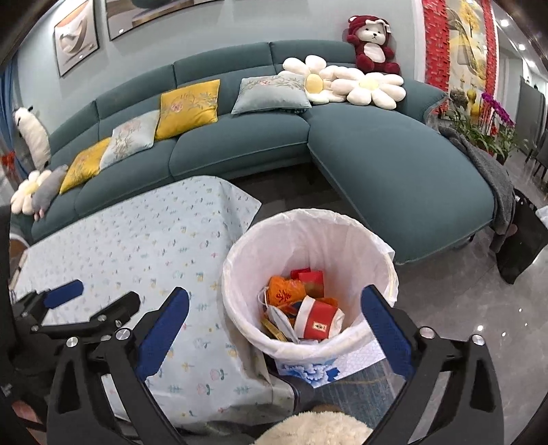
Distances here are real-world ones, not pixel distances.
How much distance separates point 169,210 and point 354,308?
47.9cm

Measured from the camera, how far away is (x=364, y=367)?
0.382 metres

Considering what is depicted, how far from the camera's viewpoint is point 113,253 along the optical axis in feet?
1.300

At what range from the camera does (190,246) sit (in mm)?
381

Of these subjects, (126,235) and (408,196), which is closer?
(126,235)

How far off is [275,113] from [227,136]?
30.0 centimetres

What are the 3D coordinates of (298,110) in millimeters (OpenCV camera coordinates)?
(126, -657, 1025)

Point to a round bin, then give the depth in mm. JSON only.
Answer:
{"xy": [343, 239], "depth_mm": 374}

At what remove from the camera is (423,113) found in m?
0.925

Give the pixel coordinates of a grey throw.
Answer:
(493, 177)

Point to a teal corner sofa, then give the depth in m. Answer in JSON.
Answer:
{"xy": [394, 160], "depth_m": 0.581}

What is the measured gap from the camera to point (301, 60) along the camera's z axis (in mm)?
1176

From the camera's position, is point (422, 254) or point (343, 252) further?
point (422, 254)

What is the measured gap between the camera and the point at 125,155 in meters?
0.939

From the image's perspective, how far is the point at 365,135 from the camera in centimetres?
71.3

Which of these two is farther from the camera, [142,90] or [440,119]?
[440,119]

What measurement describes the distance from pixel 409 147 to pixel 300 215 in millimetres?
595

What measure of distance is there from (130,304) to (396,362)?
0.573 feet

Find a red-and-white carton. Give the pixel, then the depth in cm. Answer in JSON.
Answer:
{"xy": [317, 320], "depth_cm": 35.9}

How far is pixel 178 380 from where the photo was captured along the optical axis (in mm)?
211

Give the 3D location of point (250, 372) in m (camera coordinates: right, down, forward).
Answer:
(-0.035, 0.199, 0.247)
